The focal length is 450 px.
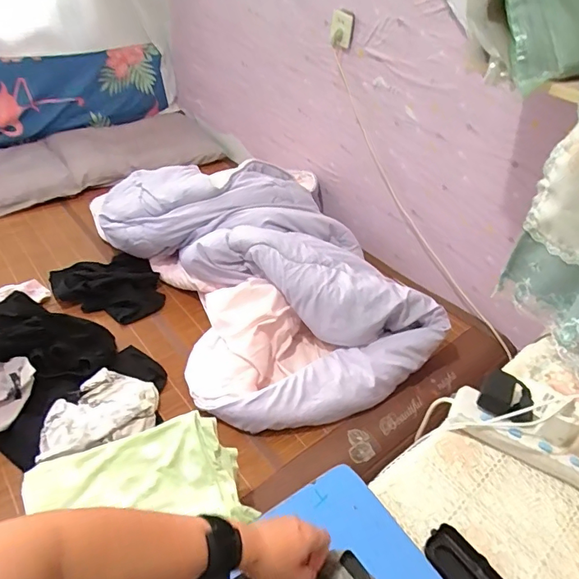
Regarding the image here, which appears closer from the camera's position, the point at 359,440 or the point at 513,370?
the point at 513,370

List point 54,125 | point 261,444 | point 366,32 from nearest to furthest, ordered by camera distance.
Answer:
point 261,444, point 366,32, point 54,125

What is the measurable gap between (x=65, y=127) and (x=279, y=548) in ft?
7.28

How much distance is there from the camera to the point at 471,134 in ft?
3.89

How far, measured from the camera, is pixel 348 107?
146.1 centimetres

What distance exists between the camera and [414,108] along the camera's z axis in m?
1.30

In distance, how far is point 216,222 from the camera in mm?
1322

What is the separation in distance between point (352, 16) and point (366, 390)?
1.06 metres

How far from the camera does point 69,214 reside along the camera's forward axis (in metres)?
1.81

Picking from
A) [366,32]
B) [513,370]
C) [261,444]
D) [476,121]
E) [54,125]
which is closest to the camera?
[513,370]

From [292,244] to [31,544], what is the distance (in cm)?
98.3

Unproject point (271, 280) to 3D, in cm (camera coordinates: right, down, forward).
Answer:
(-4.7, -2.3, 117.0)

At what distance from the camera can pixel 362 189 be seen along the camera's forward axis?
160.0 centimetres

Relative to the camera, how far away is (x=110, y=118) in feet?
7.28

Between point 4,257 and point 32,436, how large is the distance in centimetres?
91.1

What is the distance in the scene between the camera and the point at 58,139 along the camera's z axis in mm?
2064

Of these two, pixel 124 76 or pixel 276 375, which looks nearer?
pixel 276 375

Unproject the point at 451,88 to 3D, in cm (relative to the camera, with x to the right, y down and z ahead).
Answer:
(41.7, -51.7, 115.5)

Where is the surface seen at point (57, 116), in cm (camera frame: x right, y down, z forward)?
(-105.2, -78.5, 203.9)

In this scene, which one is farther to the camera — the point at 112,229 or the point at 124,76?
the point at 124,76

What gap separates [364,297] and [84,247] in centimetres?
119.1

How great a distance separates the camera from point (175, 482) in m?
0.76

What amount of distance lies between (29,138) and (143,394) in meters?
1.63
